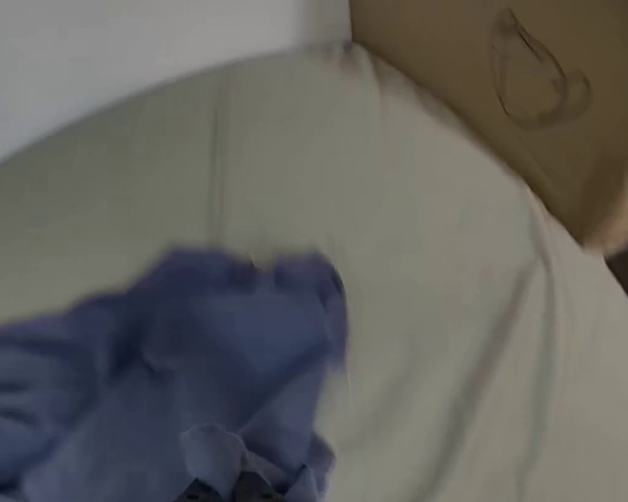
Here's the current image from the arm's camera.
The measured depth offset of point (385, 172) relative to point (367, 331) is 111 millimetres.
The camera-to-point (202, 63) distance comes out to 602 millimetres.
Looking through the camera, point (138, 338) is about 232 millimetres away.
